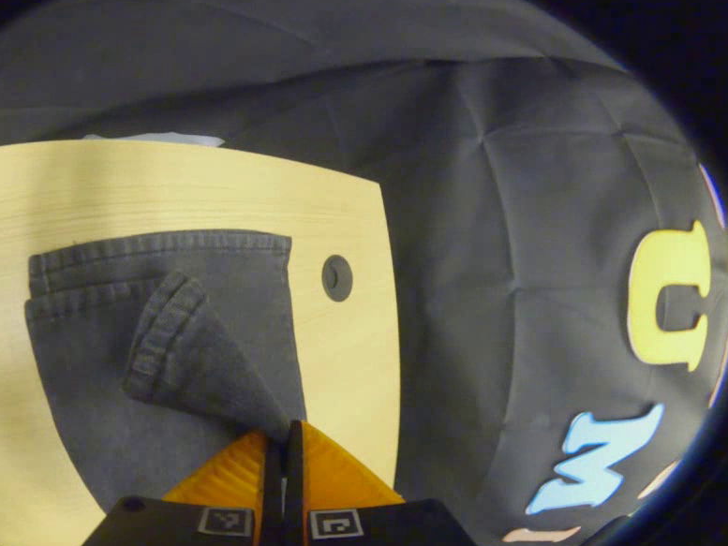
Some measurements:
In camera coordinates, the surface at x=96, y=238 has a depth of 15.0 centimetres.
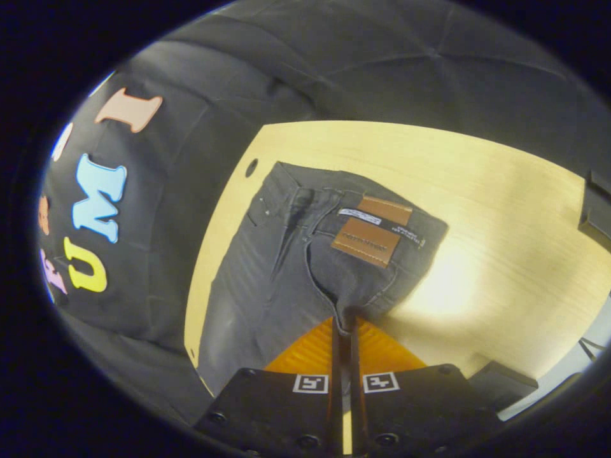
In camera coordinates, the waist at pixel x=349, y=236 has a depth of 17.1 centimetres.
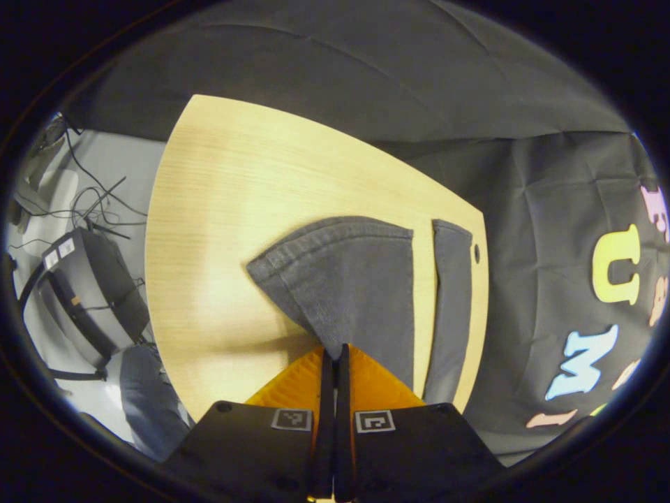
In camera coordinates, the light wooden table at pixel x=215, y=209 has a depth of 15.3 centimetres.
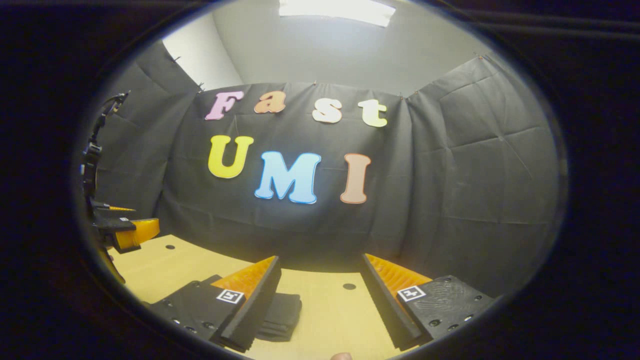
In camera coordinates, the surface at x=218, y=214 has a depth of 79.7 centimetres.
